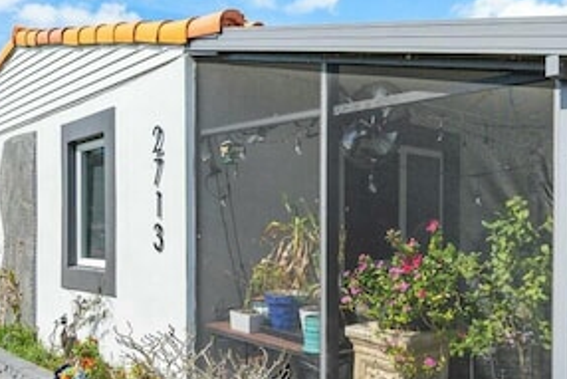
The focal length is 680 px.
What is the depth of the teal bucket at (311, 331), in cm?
418.4
